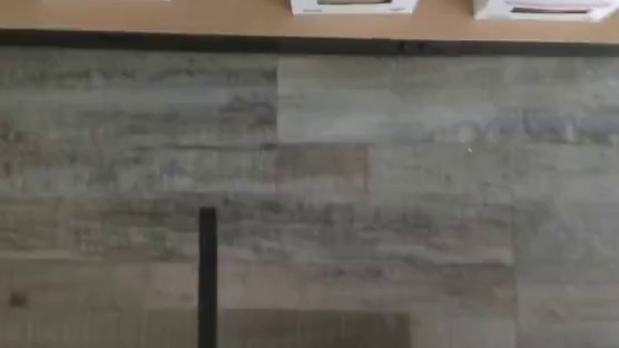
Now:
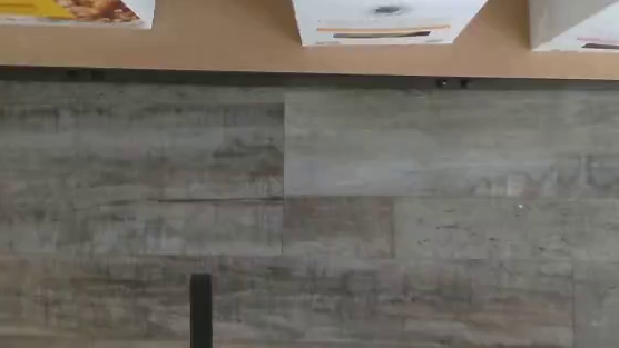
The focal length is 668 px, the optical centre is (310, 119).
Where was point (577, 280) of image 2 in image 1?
[517, 210]
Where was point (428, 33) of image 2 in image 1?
[391, 0]
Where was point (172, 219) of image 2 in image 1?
[183, 163]
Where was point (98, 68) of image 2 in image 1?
[127, 32]
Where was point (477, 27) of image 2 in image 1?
[431, 0]
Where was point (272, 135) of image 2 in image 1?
[267, 93]
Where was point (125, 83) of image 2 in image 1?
[145, 52]
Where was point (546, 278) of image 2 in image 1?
[491, 208]
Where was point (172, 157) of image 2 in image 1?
[183, 111]
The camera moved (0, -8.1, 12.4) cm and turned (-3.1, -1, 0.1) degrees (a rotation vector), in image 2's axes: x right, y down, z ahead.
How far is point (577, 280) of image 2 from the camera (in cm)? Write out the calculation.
Same point in image 1: (517, 210)
Lens distortion: small
Without the rotation = (517, 210) rotated by (3.1, 1, -0.1) degrees = (529, 173)
Shift in y = 173 − 280 = -107 px
Pixels from centre = 173 − 119 = 54 px
Depth = (focal length × move down − pixels from centre × move ahead) ÷ shift = (668 × (-8.1) − 54 × 12.4) ÷ (-107) = (-5410.8 − 669.6) ÷ (-107) = -6080.4 ÷ (-107) = 56.8 cm
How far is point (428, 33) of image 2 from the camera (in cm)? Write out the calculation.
Same point in image 1: (391, 0)
Lens distortion: small
Without the rotation = (391, 0) rotated by (3.1, 1, -0.1) degrees = (404, -38)
Shift in y = -38 − 33 = -71 px
Pixels from centre = -38 − 119 = -157 px
Depth = (focal length × move down − pixels from centre × move ahead) ÷ shift = (668 × (-8.1) − (-157) × 12.4) ÷ (-71) = (-5410.8 − (-1946.8)) ÷ (-71) = -3464 ÷ (-71) = 48.8 cm
